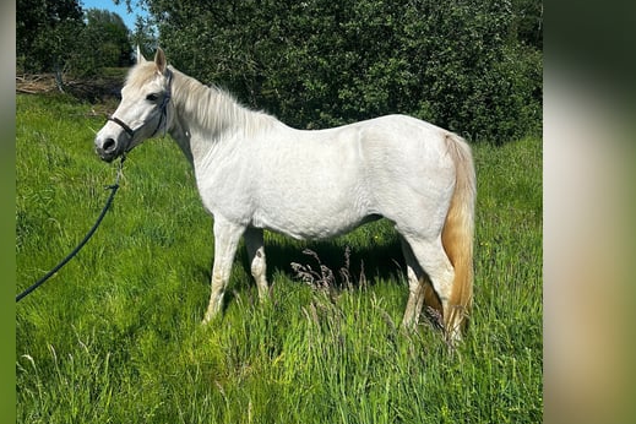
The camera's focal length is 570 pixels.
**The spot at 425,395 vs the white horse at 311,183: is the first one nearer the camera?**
Yes

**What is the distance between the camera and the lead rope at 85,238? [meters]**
3.140 meters

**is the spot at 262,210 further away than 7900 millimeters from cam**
No

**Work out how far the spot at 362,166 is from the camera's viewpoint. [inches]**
117.4 inches

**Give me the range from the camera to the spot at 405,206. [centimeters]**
289.4 centimeters

